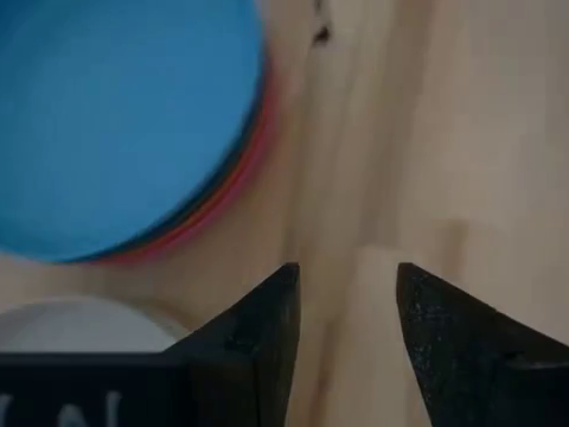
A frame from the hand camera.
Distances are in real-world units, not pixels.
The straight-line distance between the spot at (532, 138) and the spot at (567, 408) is 22.7 cm.
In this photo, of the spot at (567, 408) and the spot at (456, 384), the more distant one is the spot at (456, 384).
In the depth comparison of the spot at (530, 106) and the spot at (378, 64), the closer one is the spot at (530, 106).
